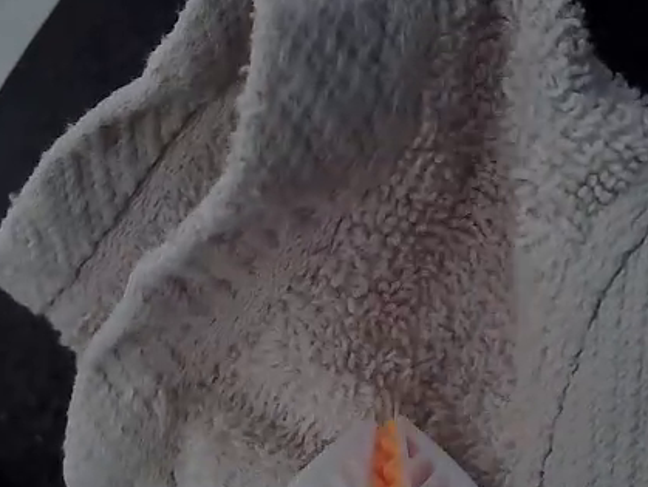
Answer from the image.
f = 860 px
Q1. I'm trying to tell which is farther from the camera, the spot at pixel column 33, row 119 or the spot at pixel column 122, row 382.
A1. For the spot at pixel column 33, row 119 versus the spot at pixel column 122, row 382, the deeper object is the spot at pixel column 33, row 119.

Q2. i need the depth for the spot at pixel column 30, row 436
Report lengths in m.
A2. The z-distance from the camera to the spot at pixel column 30, row 436 is 0.235 m.

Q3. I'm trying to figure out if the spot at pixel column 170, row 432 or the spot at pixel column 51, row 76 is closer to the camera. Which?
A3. Looking at the spot at pixel column 170, row 432 and the spot at pixel column 51, row 76, the camera sits closer to the spot at pixel column 170, row 432.

